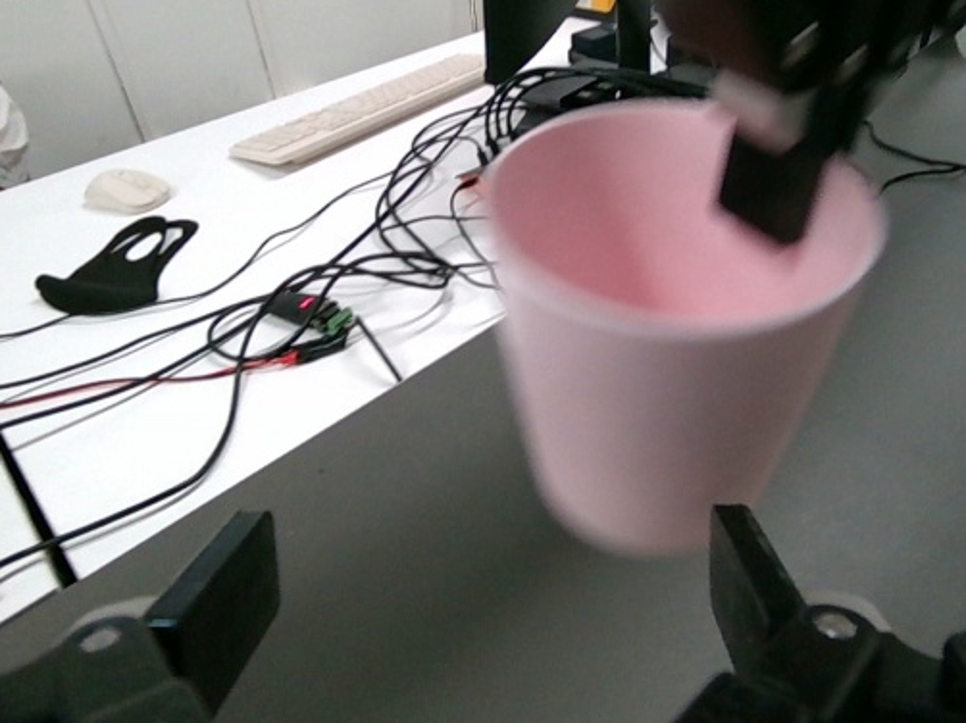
| finger-to-cup at pixel (670, 333) gap | 6.2 cm |
